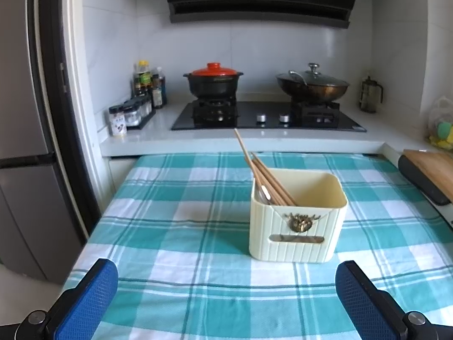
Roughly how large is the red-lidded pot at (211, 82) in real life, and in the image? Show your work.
True span ≈ 20.0 cm
Opposite edges: (188, 82), (238, 79)
Apparent span = √((238 − 188)² + (82 − 79)²) = 50 px
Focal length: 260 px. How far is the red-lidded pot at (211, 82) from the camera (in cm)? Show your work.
Depth = focal length × true span / apparent span = 260 × 20.0 / 50 = 104.0 cm
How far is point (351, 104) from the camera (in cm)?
130.0
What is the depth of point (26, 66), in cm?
62.6
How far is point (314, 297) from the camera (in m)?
0.384
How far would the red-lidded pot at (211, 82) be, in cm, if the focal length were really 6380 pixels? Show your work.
Depth = focal length × true span / apparent span = 6380 × 20.0 / 50 = 2552.0 cm
